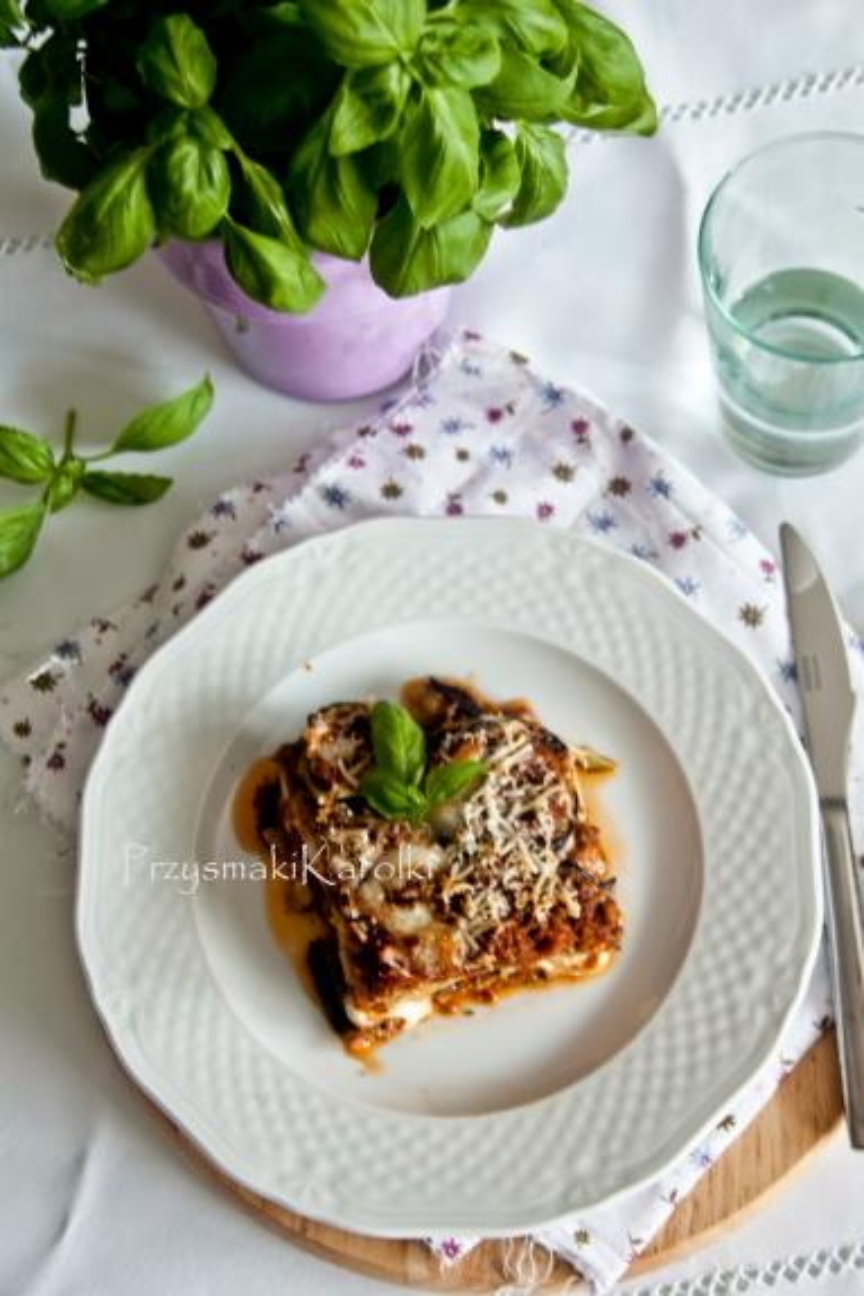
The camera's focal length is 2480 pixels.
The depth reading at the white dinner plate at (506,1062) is 94.7 cm.
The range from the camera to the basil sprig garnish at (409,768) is 93.0 cm.
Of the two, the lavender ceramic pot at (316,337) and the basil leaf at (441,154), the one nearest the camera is the basil leaf.
